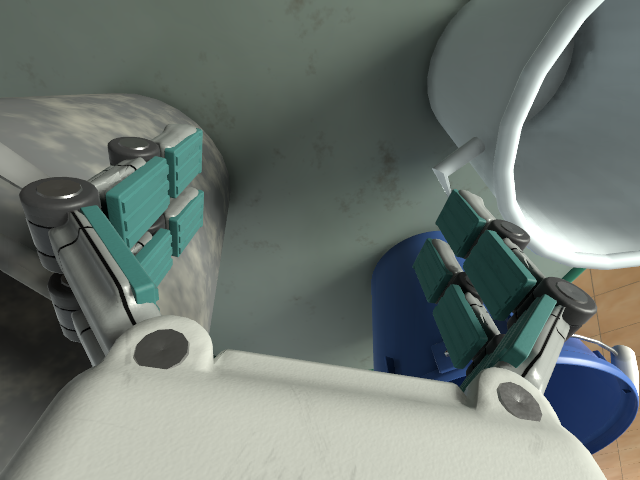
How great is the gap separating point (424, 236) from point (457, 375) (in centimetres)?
25.3

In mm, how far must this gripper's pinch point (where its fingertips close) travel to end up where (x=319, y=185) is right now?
327

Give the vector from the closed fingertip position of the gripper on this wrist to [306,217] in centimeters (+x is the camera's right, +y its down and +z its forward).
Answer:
(-2.2, -2.2, 35.0)

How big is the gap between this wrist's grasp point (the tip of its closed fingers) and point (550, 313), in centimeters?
9.4

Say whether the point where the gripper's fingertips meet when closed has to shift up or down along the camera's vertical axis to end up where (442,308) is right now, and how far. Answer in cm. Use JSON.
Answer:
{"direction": "down", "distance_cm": 4.3}

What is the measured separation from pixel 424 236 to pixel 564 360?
0.839 feet

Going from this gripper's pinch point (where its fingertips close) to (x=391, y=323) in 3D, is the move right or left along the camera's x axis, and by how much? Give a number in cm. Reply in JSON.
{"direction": "right", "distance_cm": 9.1}

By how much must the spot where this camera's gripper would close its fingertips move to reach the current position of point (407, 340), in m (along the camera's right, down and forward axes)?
(0.099, 0.128, 0.214)

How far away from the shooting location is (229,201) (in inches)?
18.98

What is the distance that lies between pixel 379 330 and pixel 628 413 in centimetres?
27.3

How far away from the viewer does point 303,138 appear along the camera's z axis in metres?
0.429

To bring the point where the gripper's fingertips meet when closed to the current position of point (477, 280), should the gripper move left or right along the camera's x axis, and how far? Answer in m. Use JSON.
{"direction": "right", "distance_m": 0.057}

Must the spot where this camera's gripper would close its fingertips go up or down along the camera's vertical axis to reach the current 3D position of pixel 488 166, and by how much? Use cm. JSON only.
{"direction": "up", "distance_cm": 4.0}

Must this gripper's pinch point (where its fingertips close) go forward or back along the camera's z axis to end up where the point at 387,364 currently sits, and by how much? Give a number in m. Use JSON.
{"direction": "forward", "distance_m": 0.206}

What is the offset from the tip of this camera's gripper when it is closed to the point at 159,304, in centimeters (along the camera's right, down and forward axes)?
(-9.4, 5.1, 3.7)

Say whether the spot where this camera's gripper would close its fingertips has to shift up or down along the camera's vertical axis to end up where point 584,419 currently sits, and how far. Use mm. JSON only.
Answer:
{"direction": "down", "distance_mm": 234}

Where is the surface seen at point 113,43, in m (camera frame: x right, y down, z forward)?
(-0.238, -0.226, 0.366)

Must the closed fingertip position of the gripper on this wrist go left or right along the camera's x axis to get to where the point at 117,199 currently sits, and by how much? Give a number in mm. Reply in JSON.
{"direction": "left", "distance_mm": 52}

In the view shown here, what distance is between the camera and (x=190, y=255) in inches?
9.65

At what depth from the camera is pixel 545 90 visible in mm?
393
